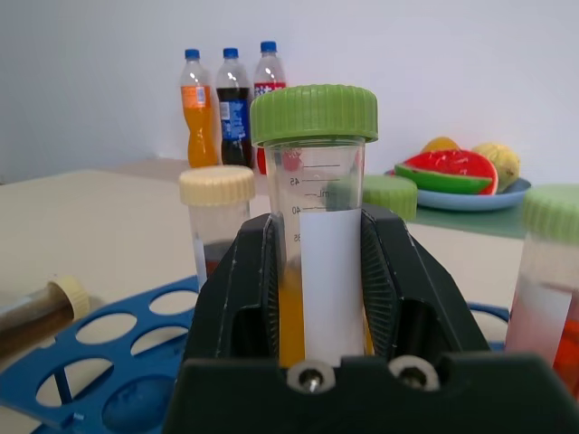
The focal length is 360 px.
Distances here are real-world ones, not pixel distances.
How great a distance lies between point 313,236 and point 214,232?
3.14 inches

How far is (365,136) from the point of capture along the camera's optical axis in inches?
3.55

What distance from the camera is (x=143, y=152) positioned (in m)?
0.95

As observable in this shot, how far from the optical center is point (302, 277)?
0.09m

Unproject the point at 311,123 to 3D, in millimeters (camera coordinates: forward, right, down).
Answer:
(84, 6, -22)

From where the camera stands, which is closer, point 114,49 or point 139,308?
point 139,308

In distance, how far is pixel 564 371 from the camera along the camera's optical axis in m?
0.12

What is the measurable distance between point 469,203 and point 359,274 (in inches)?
15.51

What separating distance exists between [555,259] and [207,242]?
0.13 m

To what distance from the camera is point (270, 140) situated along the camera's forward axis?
0.295 feet

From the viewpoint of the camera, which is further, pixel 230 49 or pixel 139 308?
pixel 230 49

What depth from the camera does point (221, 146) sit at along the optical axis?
759 millimetres

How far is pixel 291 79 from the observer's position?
68.6 centimetres

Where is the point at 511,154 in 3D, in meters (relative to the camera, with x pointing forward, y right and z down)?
(0.494, 0.314, -0.086)

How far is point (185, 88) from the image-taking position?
0.74 metres

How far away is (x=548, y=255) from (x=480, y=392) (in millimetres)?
97

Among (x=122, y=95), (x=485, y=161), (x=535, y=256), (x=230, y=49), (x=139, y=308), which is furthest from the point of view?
(x=122, y=95)

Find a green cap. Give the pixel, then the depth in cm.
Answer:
(314,114), 8.4 cm
